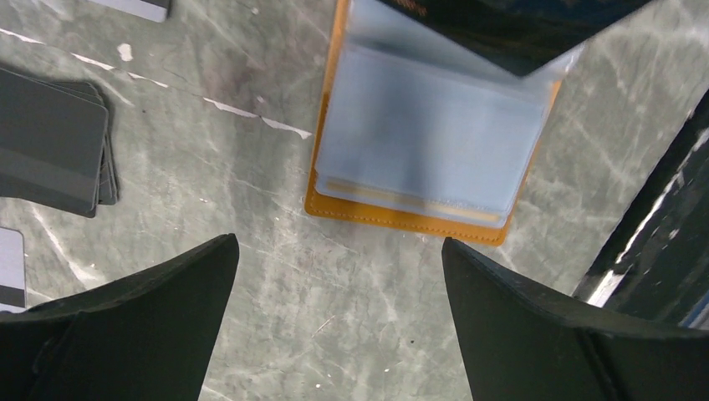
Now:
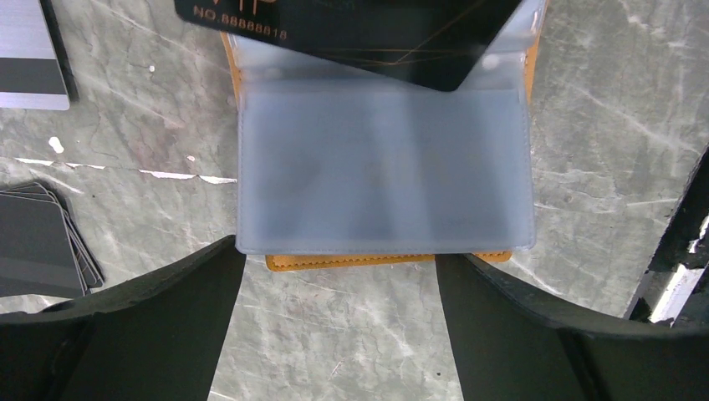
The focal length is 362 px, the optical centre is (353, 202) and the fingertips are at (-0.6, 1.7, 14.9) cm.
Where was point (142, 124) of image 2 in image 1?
[224, 57]
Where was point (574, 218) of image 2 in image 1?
[550, 220]
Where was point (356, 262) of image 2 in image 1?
[380, 223]
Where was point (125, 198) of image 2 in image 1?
[177, 121]
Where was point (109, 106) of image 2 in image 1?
[198, 31]
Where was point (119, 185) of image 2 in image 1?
[177, 106]
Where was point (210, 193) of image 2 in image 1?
[265, 135]
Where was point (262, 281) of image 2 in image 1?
[283, 229]
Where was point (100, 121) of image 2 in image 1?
[183, 42]
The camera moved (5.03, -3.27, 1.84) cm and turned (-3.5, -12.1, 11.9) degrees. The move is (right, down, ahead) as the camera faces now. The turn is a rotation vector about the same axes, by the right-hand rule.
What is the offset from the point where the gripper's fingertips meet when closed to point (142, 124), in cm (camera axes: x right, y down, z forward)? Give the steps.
In image 1: (224, 57)
Lens distortion: small
Corrected for the turn = (224, 57) rotated by (3.5, 12.1, -11.9) degrees = (275, 61)
Parallax in x = 275 − 142 = 133 px
Pixels from centre = 275 − 353 = -78 px
Depth = (focal length × move right − pixels from centre × move ahead) ÷ parallax = (362 × 5.03 − (-78) × 1.84) ÷ 133 = (1820.86 − (-143.52)) ÷ 133 = 1964.38 ÷ 133 = 14.8 cm
Right of the camera = (x − centre x) × depth ÷ focal length = (142 − 353) × 14.8 ÷ 362 = -8.6 cm
Down from the camera = (y − centre y) × depth ÷ focal length = (124 − 202) × 14.8 ÷ 362 = -3.2 cm
Offset = (right, down, depth) − fingertips = (-8.6, -3.2, 14.8) − (-0.6, 1.7, 14.9) = (-8.0, -4.9, -0.1) cm
If I closed now, would that point be between the fingertips? no
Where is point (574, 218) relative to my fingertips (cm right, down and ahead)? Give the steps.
In image 1: (550, 220)
Lens distortion: small
Corrected for the turn = (550, 220) rotated by (3.5, 12.1, -11.9) degrees = (661, 143)
Parallax in x = 661 − 574 = 87 px
Pixels from centre = 661 − 353 = 308 px
Depth = (focal length × move right − pixels from centre × move ahead) ÷ parallax = (362 × 5.03 − 308 × 1.84) ÷ 87 = (1820.86 − 566.72) ÷ 87 = 1254.14 ÷ 87 = 14.4 cm
Right of the camera = (x − centre x) × depth ÷ focal length = (574 − 353) × 14.4 ÷ 362 = 8.8 cm
Down from the camera = (y − centre y) × depth ÷ focal length = (218 − 202) × 14.4 ÷ 362 = 0.6 cm
Offset = (right, down, depth) − fingertips = (8.8, 0.6, 14.4) − (-0.6, 1.7, 14.9) = (9.4, -1.1, -0.5) cm
If I closed now, would that point be between the fingertips? no
